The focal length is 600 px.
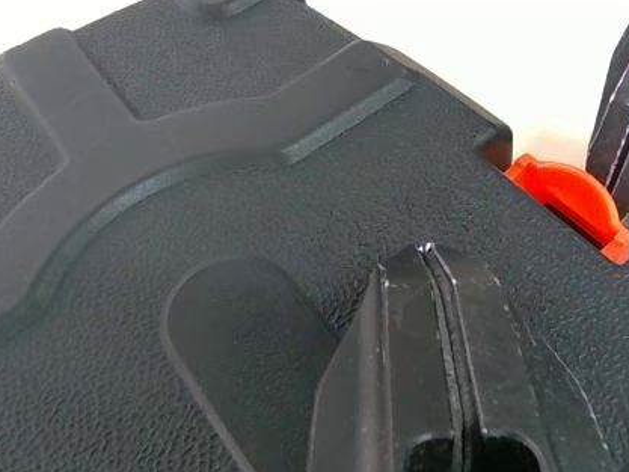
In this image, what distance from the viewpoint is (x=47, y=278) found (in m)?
0.12

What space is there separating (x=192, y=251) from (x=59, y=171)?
4.2 centimetres

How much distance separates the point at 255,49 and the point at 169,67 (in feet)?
0.08

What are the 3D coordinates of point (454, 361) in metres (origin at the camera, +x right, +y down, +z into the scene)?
(0.015, 0.014, 0.064)

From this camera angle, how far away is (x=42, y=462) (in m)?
0.10

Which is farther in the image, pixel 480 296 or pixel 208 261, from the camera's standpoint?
pixel 208 261

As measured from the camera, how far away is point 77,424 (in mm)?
103

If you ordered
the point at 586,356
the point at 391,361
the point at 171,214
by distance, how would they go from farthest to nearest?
the point at 171,214
the point at 586,356
the point at 391,361

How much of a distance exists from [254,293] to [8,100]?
0.10 meters

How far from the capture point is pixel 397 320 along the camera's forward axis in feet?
0.23

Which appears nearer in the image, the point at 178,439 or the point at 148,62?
the point at 178,439

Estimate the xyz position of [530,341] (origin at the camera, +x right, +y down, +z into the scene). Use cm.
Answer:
(2.5, 1.2, 6.8)

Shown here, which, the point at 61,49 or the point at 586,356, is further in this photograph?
the point at 61,49

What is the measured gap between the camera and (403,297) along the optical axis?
0.238ft

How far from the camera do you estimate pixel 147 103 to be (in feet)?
0.50

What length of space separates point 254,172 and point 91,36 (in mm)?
76

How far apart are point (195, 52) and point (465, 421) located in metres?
0.13

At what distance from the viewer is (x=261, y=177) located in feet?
0.43

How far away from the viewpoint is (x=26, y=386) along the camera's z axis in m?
0.11

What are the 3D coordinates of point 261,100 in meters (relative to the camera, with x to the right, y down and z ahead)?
(-0.012, -0.032, 0.142)

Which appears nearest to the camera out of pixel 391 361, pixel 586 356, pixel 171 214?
pixel 391 361

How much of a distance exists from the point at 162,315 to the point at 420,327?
59 millimetres

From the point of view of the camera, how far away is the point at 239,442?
0.09 metres
